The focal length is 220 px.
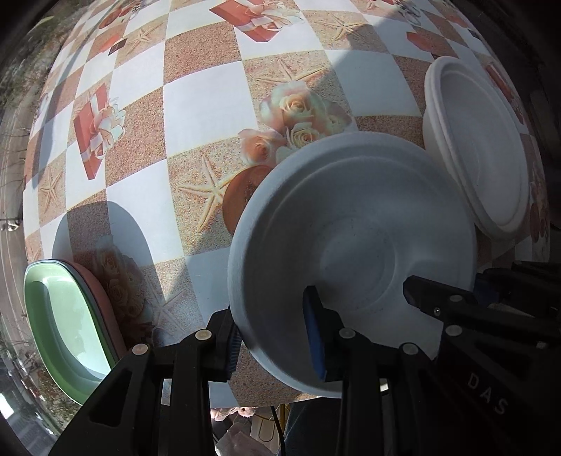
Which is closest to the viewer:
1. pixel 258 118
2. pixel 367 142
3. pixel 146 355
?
pixel 146 355

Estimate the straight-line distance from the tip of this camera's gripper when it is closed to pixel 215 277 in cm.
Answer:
4.9

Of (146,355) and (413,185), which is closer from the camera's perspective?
(146,355)

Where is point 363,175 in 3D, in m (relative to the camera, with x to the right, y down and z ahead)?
(0.045, -0.033, 0.103)

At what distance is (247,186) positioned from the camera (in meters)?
0.145

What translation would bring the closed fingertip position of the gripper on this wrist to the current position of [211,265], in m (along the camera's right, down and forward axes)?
(-0.047, -0.016, 0.020)

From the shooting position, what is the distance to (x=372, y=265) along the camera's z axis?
13.5cm

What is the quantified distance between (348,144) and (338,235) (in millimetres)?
61

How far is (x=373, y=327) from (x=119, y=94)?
0.310 meters

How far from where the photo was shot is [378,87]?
0.446 ft

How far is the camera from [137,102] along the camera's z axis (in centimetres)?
14.1

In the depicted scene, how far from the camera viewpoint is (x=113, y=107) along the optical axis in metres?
0.141

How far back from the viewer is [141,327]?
0.512 feet

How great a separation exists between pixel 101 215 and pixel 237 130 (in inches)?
5.65

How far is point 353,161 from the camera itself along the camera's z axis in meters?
0.095

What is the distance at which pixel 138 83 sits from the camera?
139 millimetres

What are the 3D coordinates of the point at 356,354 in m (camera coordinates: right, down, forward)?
(0.028, 0.040, 0.064)

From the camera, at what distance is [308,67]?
136 millimetres

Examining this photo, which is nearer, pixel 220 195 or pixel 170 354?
pixel 170 354

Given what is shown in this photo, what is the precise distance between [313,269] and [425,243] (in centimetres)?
7.7

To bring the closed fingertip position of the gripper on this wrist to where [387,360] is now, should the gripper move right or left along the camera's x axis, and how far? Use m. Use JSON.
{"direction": "right", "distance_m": 0.042}

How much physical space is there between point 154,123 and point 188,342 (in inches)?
6.66

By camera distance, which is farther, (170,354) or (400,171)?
(400,171)

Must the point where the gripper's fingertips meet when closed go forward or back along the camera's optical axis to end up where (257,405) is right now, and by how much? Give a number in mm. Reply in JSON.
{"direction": "forward", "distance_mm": 30}

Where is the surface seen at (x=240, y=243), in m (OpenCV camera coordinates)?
(-0.016, 0.002, 0.095)

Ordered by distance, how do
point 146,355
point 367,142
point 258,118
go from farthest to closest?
point 258,118 → point 367,142 → point 146,355

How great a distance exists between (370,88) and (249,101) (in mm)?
101
